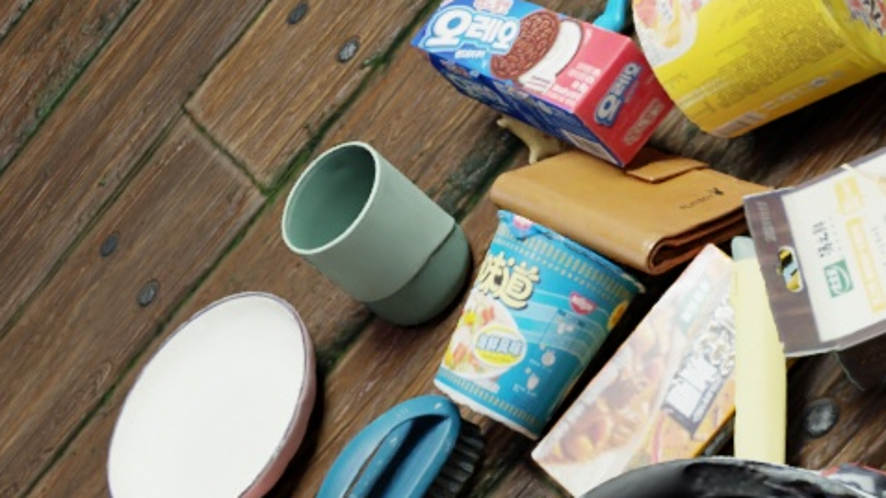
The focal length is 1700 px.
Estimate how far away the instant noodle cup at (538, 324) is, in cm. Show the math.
Edges: (574, 241), (484, 416)
True span ≈ 11.6 cm
Span in pixels = √((574 − 484)² + (416 − 241)²) = 197 px
Depth = focal length × true span ÷ span in pixels = 1700 × 11.6 ÷ 197 = 100.1 cm
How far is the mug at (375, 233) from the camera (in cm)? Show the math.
Edges: (302, 172), (451, 305)
True span ≈ 13.1 cm
Span in pixels = √((451 − 302)² + (305 − 172)²) = 200 px
Depth = focal length × true span ÷ span in pixels = 1700 × 13.1 ÷ 200 = 111.3 cm
